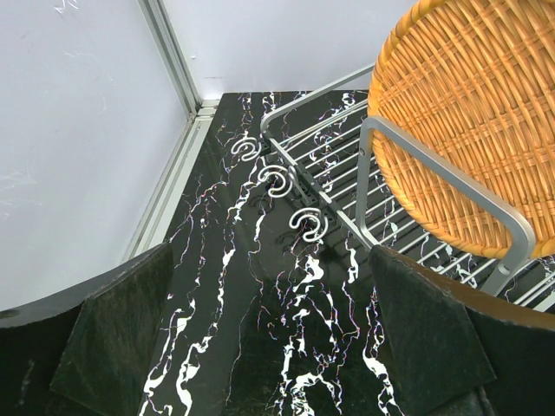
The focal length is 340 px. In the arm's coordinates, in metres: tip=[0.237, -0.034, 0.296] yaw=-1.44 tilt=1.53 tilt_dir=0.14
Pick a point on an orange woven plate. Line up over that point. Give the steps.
Orange woven plate: at (463, 77)
Where the gripper would land: (312, 386)
Offset right in the image: about 0.116 m
Offset up in the image: about 0.118 m
Image right, in the arm's axes = (cos(yaw), sin(yaw)) = (cos(-1.44), sin(-1.44)) = (0.130, -0.991)
Image up, in the arm's axes = (-sin(yaw), cos(yaw)) = (0.991, 0.130)
Move = offset right * image right + offset up * image up = 0.116 * (0.130, -0.991) + 0.118 * (0.991, 0.130) = (0.132, -0.100) m
New position = tip + move = (0.237, -0.034) + (0.132, -0.100) = (0.369, -0.134) m
Length of the move = sqrt(0.132^2 + (-0.100)^2) = 0.166 m
Lined up to begin with (within 0.02 m)? 0.166 >= 0.02, so no
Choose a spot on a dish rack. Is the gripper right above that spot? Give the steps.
Dish rack: at (315, 165)
Where the gripper would land: (312, 386)
Offset right in the image: about 0.022 m
Offset up in the image: about 0.339 m
Image right, in the arm's axes = (cos(yaw), sin(yaw)) = (cos(-1.44), sin(-1.44)) = (0.130, -0.991)
Image up, in the arm's axes = (-sin(yaw), cos(yaw)) = (0.991, 0.130)
Move = offset right * image right + offset up * image up = 0.022 * (0.130, -0.991) + 0.339 * (0.991, 0.130) = (0.339, 0.022) m
New position = tip + move = (0.237, -0.034) + (0.339, 0.022) = (0.576, -0.012) m
Length of the move = sqrt(0.339^2 + 0.022^2) = 0.340 m
Lined up (within 0.02 m)? 0.340 >= 0.02, so no
